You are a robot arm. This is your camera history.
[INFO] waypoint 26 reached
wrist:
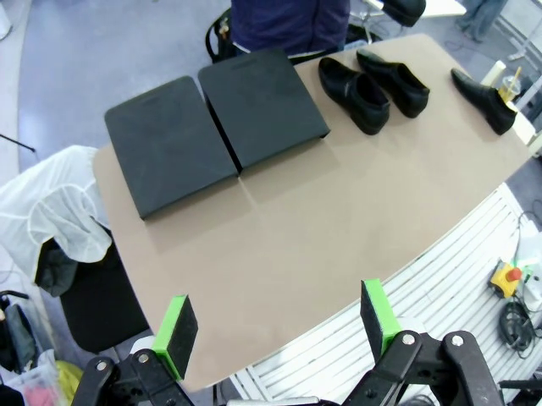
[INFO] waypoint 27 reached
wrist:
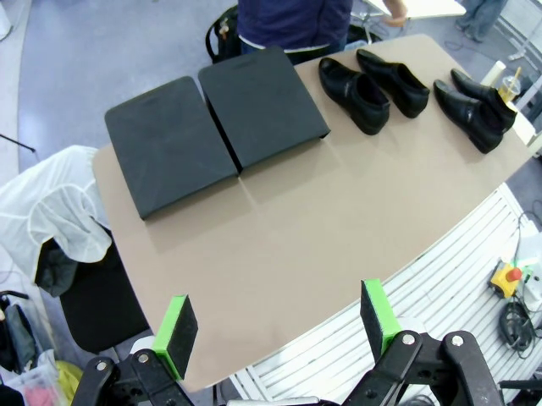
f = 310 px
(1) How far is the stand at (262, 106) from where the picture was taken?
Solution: 25.0 inches
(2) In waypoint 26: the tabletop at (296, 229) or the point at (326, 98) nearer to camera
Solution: the tabletop at (296, 229)
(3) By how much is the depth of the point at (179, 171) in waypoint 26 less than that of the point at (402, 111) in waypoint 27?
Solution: 6.7 inches
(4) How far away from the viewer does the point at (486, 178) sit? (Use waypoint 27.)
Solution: 27.9 inches
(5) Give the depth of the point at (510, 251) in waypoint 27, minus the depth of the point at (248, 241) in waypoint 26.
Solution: 6.2 inches
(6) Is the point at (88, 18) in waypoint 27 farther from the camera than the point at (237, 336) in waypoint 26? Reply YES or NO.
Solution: YES
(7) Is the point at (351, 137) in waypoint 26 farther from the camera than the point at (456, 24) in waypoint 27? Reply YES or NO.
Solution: NO
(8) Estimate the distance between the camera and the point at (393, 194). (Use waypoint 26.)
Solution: 26.5 inches
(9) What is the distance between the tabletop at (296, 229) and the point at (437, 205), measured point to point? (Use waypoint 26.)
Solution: 13.9 inches
